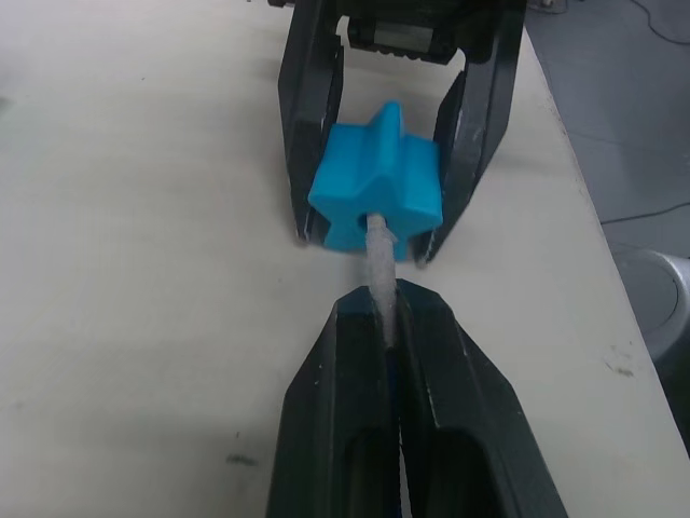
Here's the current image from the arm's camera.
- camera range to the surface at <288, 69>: 10.8 cm
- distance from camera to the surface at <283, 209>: 12.0 cm
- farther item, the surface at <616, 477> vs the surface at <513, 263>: the surface at <513, 263>
